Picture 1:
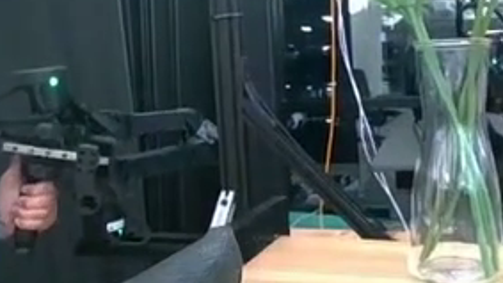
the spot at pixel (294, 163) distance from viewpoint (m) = 0.8
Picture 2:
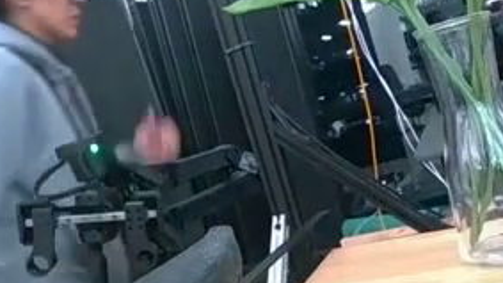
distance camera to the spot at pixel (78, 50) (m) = 2.6
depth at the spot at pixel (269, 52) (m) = 3.1
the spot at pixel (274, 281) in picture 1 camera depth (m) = 0.4
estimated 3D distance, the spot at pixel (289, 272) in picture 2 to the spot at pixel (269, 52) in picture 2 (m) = 2.4
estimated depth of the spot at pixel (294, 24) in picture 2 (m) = 3.8
